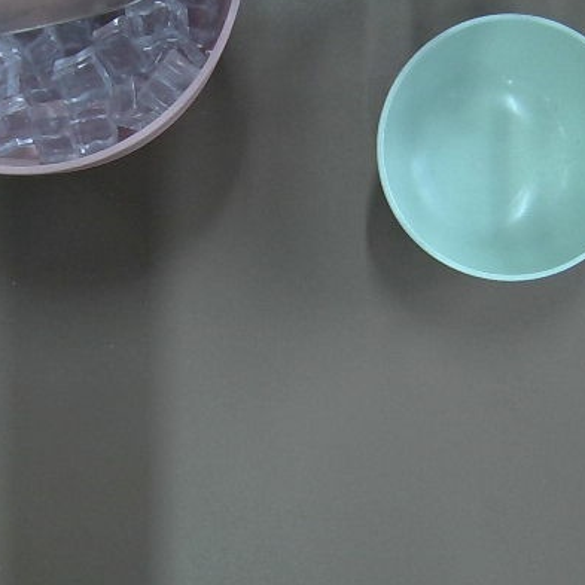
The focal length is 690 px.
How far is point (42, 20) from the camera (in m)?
0.324
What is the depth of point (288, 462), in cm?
40.2
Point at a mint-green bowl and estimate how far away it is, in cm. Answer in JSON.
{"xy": [511, 137], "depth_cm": 40.0}
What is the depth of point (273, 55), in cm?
40.4
